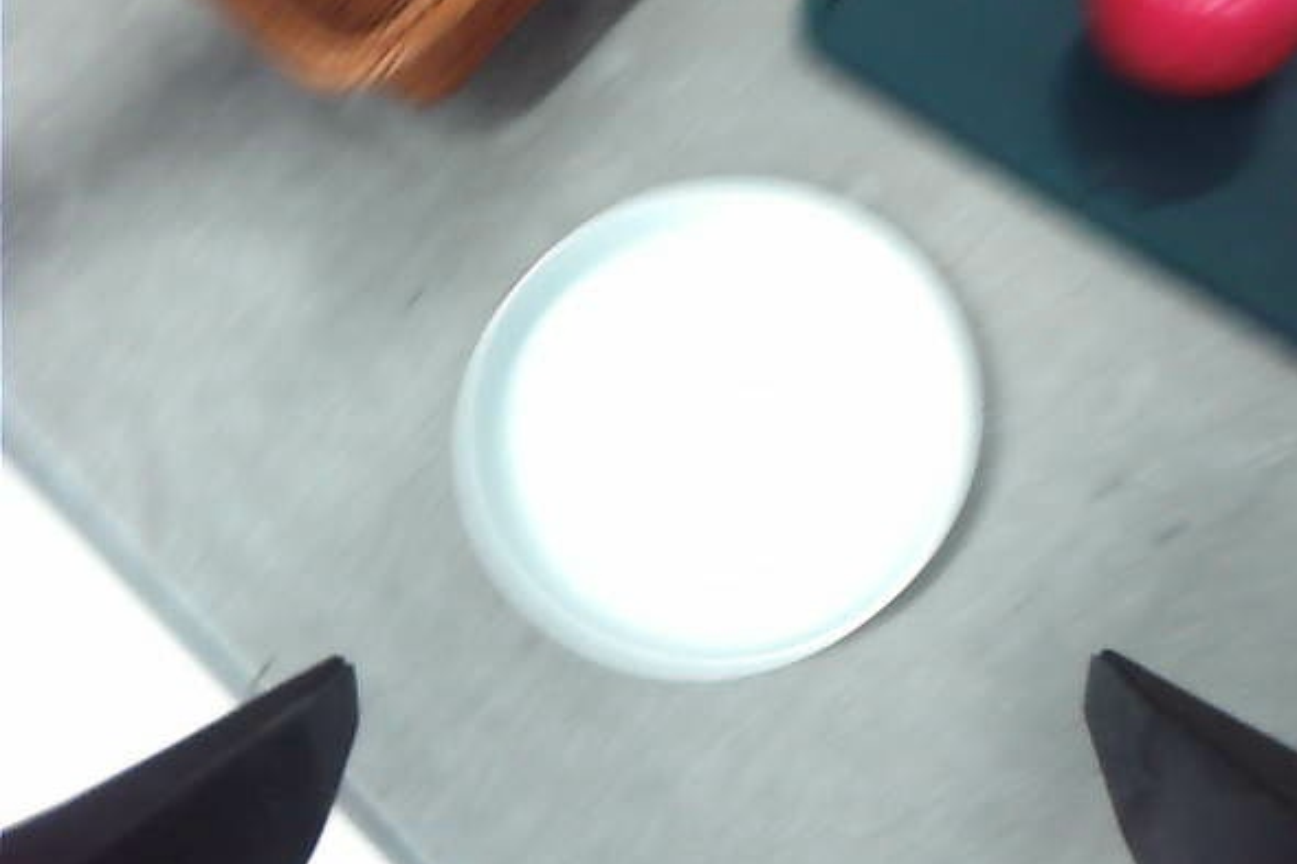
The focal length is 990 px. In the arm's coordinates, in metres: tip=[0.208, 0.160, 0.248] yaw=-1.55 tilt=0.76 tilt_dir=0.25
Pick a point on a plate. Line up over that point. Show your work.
Plate: pixel (719, 416)
Spot straight below the gripper: (856, 776)
Gap right in the picture ≈ -0.045 m
Gap up in the picture ≈ 0.126 m
Picture right, in the arm's axes = (cos(yaw), sin(yaw)) = (cos(-1.55), sin(-1.55)) = (0.021, -1.000)
Picture up, in the arm's axes = (-sin(yaw), cos(yaw)) = (1.000, 0.021)
Move = gap right × picture right + gap up × picture up = -0.045 × (0.021, -1.000) + 0.126 × (1.000, 0.021) = (0.125, 0.048) m
Goal = tip + move = (0.208, 0.160) + (0.125, 0.048) = (0.333, 0.208) m
Distance to move = √(0.125² + 0.048²) = 0.134 m
Lined up to begin with (within 0.02 m)? 0.134 ≥ 0.02, so no
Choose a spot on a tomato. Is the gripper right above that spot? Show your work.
Tomato: pixel (1199, 9)
Spot straight below the gripper: (856, 776)
Gap right in the picture ≈ 0.123 m
Gap up in the picture ≈ 0.232 m
Picture right, in the arm's axes = (cos(yaw), sin(yaw)) = (cos(-1.55), sin(-1.55)) = (0.021, -1.000)
Picture up, in the arm's axes = (-sin(yaw), cos(yaw)) = (1.000, 0.021)
Move = gap right × picture right + gap up × picture up = 0.123 × (0.021, -1.000) + 0.232 × (1.000, 0.021) = (0.235, -0.118) m
Goal = tip + move = (0.208, 0.160) + (0.235, -0.118) = (0.443, 0.042) m
Distance to move = √(0.235² + (-0.118)²) = 0.263 m
Lined up (within 0.02 m)? 0.263 ≥ 0.02, so no
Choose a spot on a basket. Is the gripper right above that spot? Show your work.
Basket: pixel (359, 5)
Spot straight below the gripper: (856, 776)
Gap right in the picture ≈ -0.208 m
Gap up in the picture ≈ 0.327 m
Picture right, in the arm's axes = (cos(yaw), sin(yaw)) = (cos(-1.55), sin(-1.55)) = (0.021, -1.000)
Picture up, in the arm's axes = (-sin(yaw), cos(yaw)) = (1.000, 0.021)
Move = gap right × picture right + gap up × picture up = -0.208 × (0.021, -1.000) + 0.327 × (1.000, 0.021) = (0.323, 0.215) m
Goal = tip + move = (0.208, 0.160) + (0.323, 0.215) = (0.531, 0.375) m
Distance to move = √(0.323² + 0.215²) = 0.388 m
Lined up (within 0.02 m)? 0.388 ≥ 0.02, so no
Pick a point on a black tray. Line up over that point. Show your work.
Black tray: pixel (1267, 192)
Spot straight below the gripper: (856, 776)
Gap right in the picture ≈ 0.154 m
Gap up in the picture ≈ 0.199 m
Picture right, in the arm's axes = (cos(yaw), sin(yaw)) = (cos(-1.55), sin(-1.55)) = (0.021, -1.000)
Picture up, in the arm's axes = (-sin(yaw), cos(yaw)) = (1.000, 0.021)
Move = gap right × picture right + gap up × picture up = 0.154 × (0.021, -1.000) + 0.199 × (1.000, 0.021) = (0.202, -0.150) m
Goal = tip + move = (0.208, 0.160) + (0.202, -0.150) = (0.410, 0.010) m
Distance to move = √(0.202² + (-0.150)²) = 0.252 m
Lined up to begin with (within 0.02 m)? 0.252 ≥ 0.02, so no
